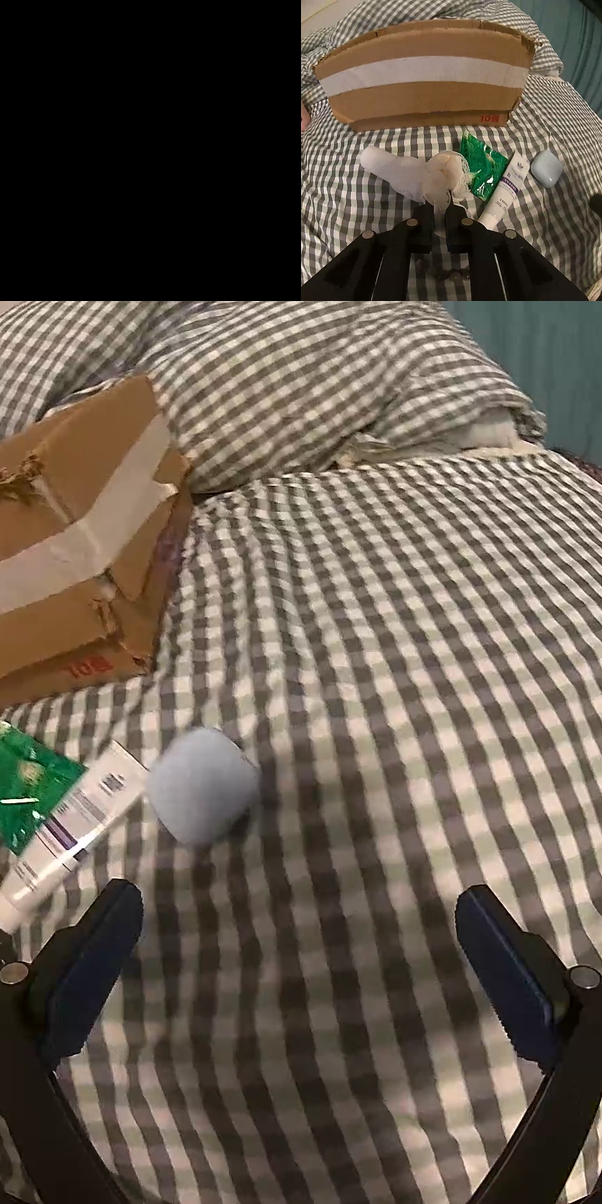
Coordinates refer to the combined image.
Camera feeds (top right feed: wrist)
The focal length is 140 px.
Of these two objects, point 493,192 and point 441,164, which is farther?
point 493,192

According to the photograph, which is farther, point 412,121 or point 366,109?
point 412,121

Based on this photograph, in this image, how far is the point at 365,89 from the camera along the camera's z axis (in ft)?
0.431

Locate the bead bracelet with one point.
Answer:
(448, 275)

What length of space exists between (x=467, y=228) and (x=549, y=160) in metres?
0.161

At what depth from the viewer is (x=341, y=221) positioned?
0.379ft

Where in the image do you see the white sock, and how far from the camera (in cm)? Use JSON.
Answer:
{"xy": [434, 176], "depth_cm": 9.7}

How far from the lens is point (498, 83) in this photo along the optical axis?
0.145 metres

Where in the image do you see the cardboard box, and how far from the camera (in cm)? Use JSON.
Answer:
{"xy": [425, 92], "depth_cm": 14.9}

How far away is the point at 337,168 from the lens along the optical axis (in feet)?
0.512

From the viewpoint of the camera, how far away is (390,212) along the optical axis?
0.438 feet

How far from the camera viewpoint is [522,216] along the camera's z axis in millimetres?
135

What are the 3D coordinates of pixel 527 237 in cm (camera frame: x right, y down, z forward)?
(8.6, 9.2, 11.8)

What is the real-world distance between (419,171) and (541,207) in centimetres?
15.1

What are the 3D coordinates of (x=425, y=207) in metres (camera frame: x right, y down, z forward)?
(-0.016, 0.037, 0.087)

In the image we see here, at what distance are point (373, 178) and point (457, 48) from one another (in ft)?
0.566

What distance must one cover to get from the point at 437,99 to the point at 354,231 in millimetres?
182

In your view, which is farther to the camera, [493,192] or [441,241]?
[493,192]

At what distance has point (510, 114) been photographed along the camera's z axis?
19.7cm

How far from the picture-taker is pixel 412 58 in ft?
0.374
